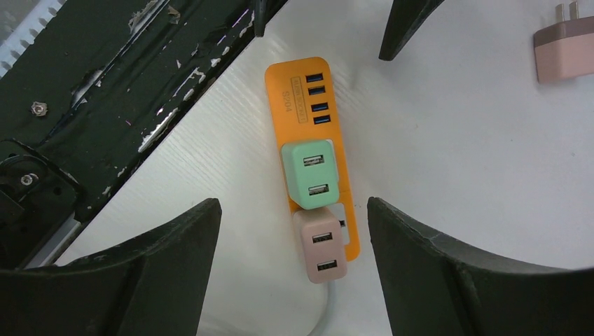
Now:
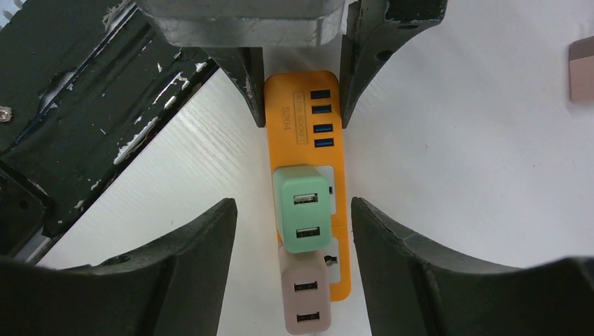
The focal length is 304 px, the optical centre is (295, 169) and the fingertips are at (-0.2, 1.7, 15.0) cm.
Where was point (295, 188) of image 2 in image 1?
[304, 151]
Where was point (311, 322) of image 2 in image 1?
[330, 270]
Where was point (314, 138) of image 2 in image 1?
[313, 116]
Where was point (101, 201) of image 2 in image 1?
[126, 187]
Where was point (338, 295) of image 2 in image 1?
[349, 255]
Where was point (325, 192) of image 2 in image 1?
[329, 156]
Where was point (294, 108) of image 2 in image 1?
[293, 92]
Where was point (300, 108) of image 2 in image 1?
[298, 91]
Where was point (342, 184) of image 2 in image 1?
[342, 157]
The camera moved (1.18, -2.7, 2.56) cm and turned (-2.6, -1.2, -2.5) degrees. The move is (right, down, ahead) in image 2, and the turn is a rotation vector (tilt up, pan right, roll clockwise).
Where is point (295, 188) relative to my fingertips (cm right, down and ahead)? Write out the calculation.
In image 1: (304, 151)
Lens distortion: small
With the camera's turn undone = (304, 151) rotated by (2.6, 1.2, 2.5) degrees = (312, 138)
Disparity in y = 138 - 188 = -50 px
Pixels from centre = 138 - 169 = -31 px
Depth = (focal length * move down - pixels from centre * move ahead) / disparity = (304 * (-2.7) - (-31) * 2.56) / (-50) = (-820.8 - (-79.36)) / (-50) = -741.44 / (-50) = 14.8 cm
Right of the camera = (x - centre x) * depth / focal length = (295 - 295) * 14.8 / 304 = 0.0 cm
Down from the camera = (y - centre y) * depth / focal length = (188 - 169) * 14.8 / 304 = 0.9 cm
From the fingertips = (right, down, depth) - fingertips = (0.0, 0.9, 14.8) - (-0.2, 1.7, 15.0) = (0.2, -0.8, -0.2) cm
Between the fingers? yes
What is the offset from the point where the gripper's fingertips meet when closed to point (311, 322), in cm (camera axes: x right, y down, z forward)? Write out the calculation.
In image 1: (330, 270)
Lens distortion: small
With the camera's turn undone = (330, 270) rotated by (2.6, 1.2, 2.5) degrees = (332, 257)
Disparity in y = 257 - 322 = -65 px
Pixels from centre = 257 - 169 = 88 px
Depth = (focal length * move down - pixels from centre * move ahead) / disparity = (304 * (-2.7) - 88 * 2.56) / (-65) = (-820.8 - 225.28) / (-65) = -1046.08 / (-65) = 16.1 cm
Right of the camera = (x - centre x) * depth / focal length = (311 - 295) * 16.1 / 304 = 0.8 cm
Down from the camera = (y - centre y) * depth / focal length = (322 - 169) * 16.1 / 304 = 8.1 cm
From the fingertips = (right, down, depth) - fingertips = (0.8, 8.1, 16.1) - (-0.2, 1.7, 15.0) = (1.0, 6.4, 1.1) cm
Between the fingers? no
